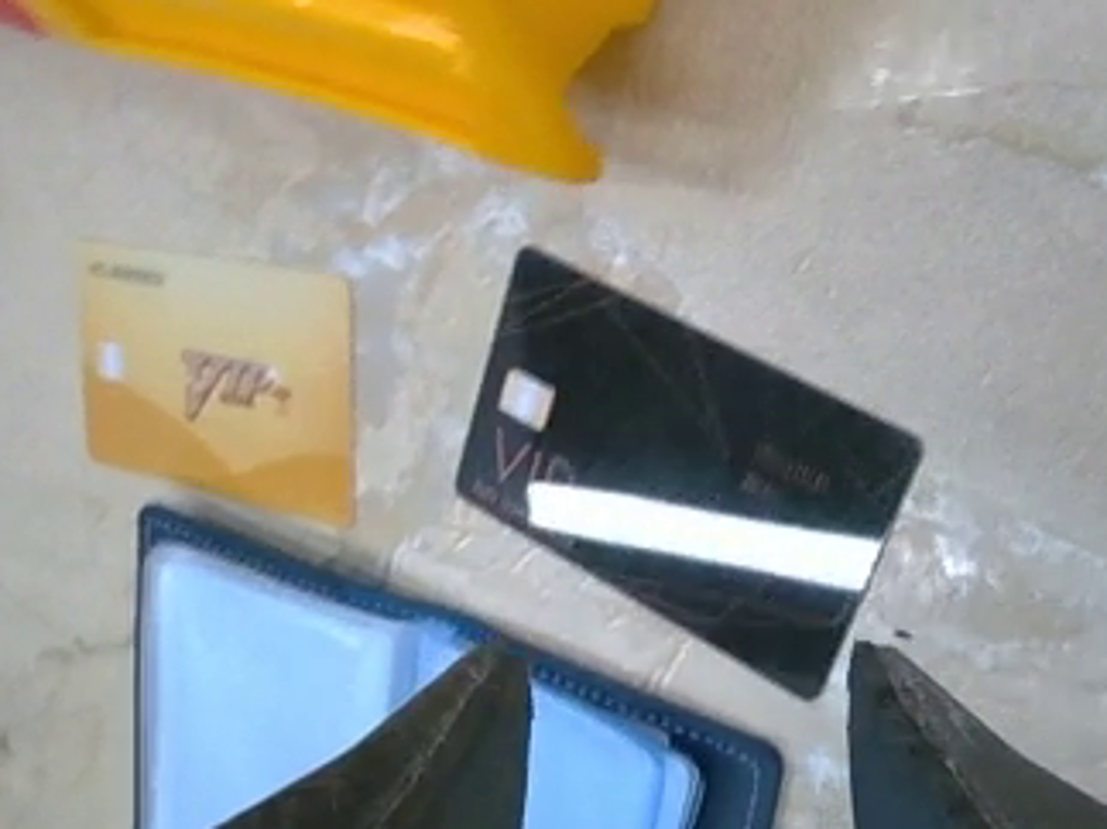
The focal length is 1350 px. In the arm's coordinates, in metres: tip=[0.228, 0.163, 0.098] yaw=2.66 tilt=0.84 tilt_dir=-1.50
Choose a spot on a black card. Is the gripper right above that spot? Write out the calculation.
Black card: at (646, 450)
Going straight down, the gripper lands at: (947, 538)
Offset right in the image ≈ -0.057 m
Offset up in the image ≈ 0.010 m
Image right, in the arm's axes = (cos(yaw), sin(yaw)) = (cos(2.66), sin(2.66)) = (-0.886, 0.463)
Image up, in the arm's axes = (-sin(yaw), cos(yaw)) = (-0.463, -0.886)
Move = offset right * image right + offset up * image up = -0.057 * (-0.886, 0.463) + 0.010 * (-0.463, -0.886) = (0.046, -0.035) m
Goal = tip + move = (0.228, 0.163) + (0.046, -0.035) = (0.274, 0.128) m
Length of the move = sqrt(0.046^2 + (-0.035)^2) = 0.058 m
Lined up (within 0.02 m)? 0.058 >= 0.02, so no
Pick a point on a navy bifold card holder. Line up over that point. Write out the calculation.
Navy bifold card holder: at (272, 656)
Going straight down, the gripper lands at: (947, 538)
Offset right in the image ≈ -0.142 m
Offset up in the image ≈ -0.038 m
Image right, in the arm's axes = (cos(yaw), sin(yaw)) = (cos(2.66), sin(2.66)) = (-0.886, 0.463)
Image up, in the arm's axes = (-sin(yaw), cos(yaw)) = (-0.463, -0.886)
Move = offset right * image right + offset up * image up = -0.142 * (-0.886, 0.463) + (-0.038) * (-0.463, -0.886) = (0.143, -0.032) m
Goal = tip + move = (0.228, 0.163) + (0.143, -0.032) = (0.371, 0.131) m
Length of the move = sqrt(0.143^2 + (-0.032)^2) = 0.147 m
Already lined up (within 0.02 m)? 0.147 >= 0.02, so no
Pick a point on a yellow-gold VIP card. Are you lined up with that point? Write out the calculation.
Yellow-gold VIP card: at (221, 357)
Going straight down, the gripper lands at: (947, 538)
Offset right in the image ≈ -0.165 m
Offset up in the image ≈ 0.023 m
Image right, in the arm's axes = (cos(yaw), sin(yaw)) = (cos(2.66), sin(2.66)) = (-0.886, 0.463)
Image up, in the arm's axes = (-sin(yaw), cos(yaw)) = (-0.463, -0.886)
Move = offset right * image right + offset up * image up = -0.165 * (-0.886, 0.463) + 0.023 * (-0.463, -0.886) = (0.136, -0.097) m
Goal = tip + move = (0.228, 0.163) + (0.136, -0.097) = (0.364, 0.066) m
Length of the move = sqrt(0.136^2 + (-0.097)^2) = 0.167 m
Lined up (within 0.02 m)? 0.167 >= 0.02, so no
